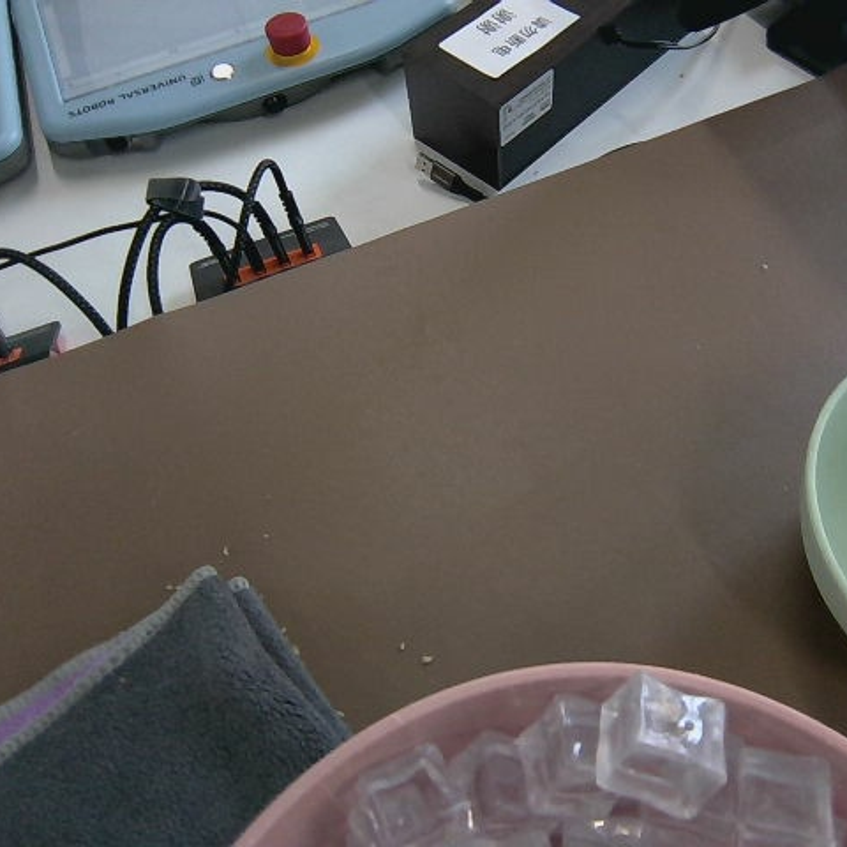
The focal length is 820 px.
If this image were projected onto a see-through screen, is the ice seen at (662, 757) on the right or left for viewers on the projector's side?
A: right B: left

A

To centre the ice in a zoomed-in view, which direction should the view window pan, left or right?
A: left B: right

B

